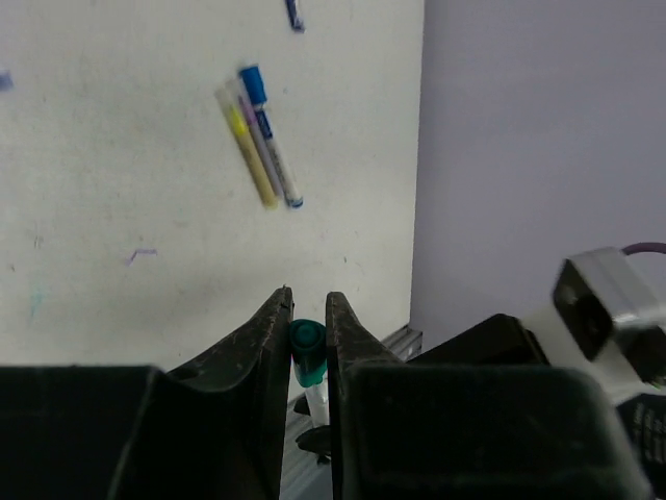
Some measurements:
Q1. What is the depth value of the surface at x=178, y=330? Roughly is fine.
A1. It's roughly 33 centimetres from the lens.

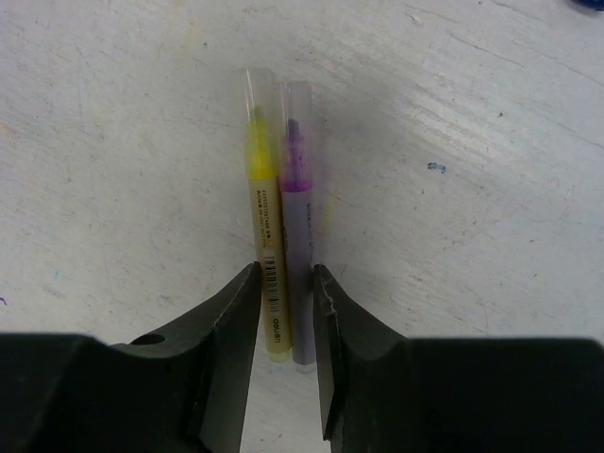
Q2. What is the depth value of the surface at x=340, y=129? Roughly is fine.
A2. It's roughly 14 centimetres from the lens.

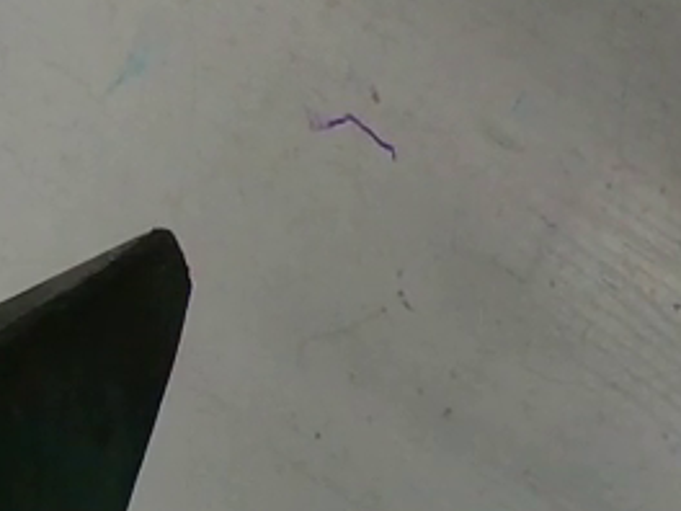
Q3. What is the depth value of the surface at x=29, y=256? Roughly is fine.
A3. It's roughly 34 centimetres from the lens.

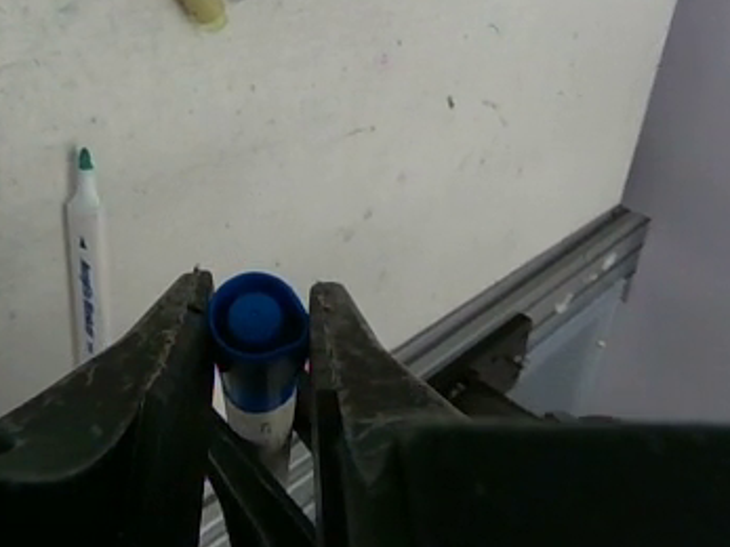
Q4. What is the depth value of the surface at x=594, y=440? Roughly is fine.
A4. It's roughly 4 centimetres from the lens.

